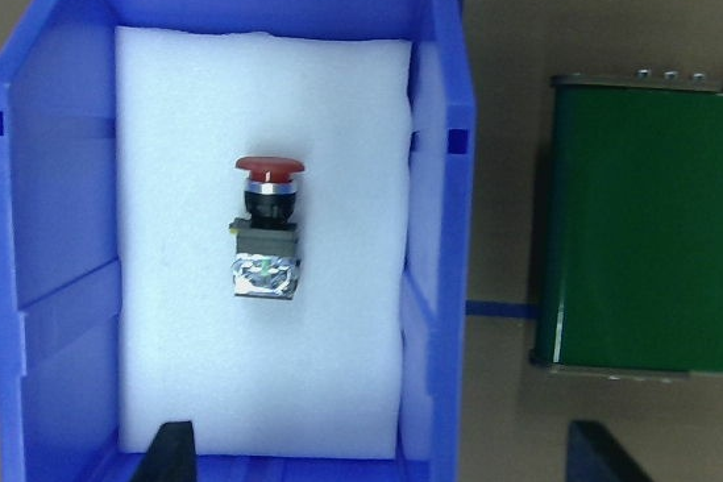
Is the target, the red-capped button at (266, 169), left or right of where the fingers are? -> Easy: left.
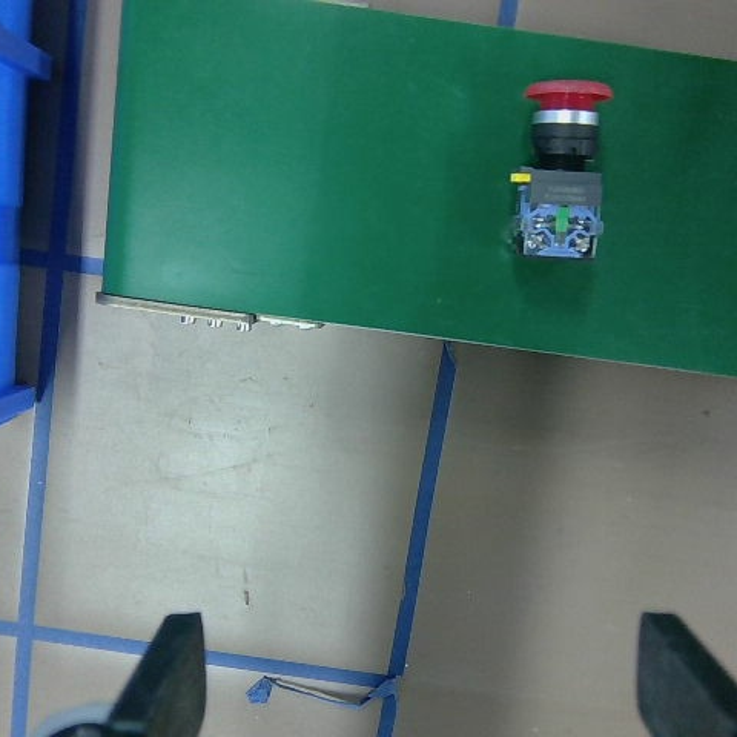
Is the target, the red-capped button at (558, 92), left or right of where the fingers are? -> Easy: right.
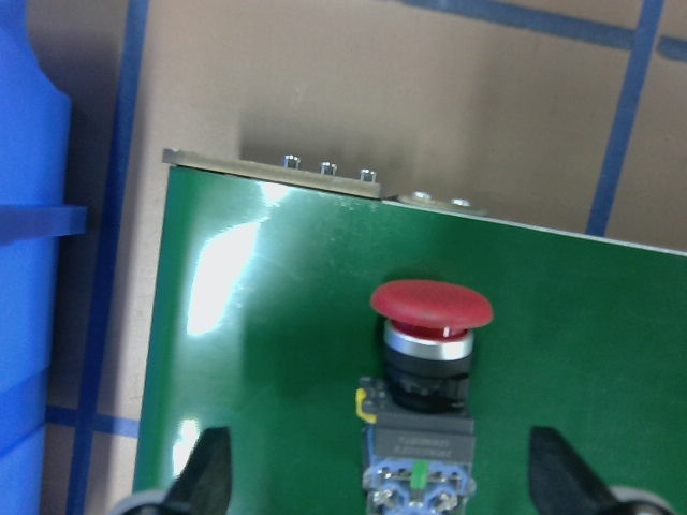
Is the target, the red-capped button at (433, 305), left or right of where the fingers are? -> Easy: right.
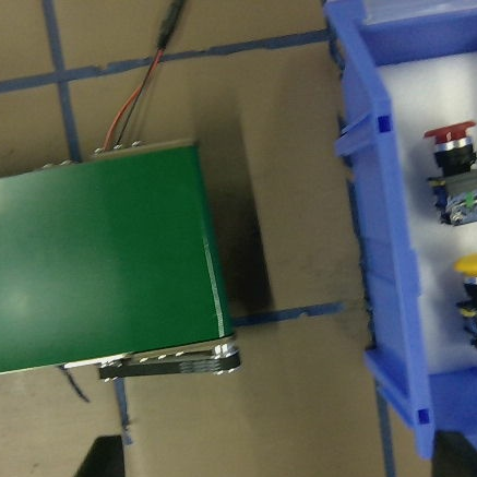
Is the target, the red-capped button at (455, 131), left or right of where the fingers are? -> Easy: right.
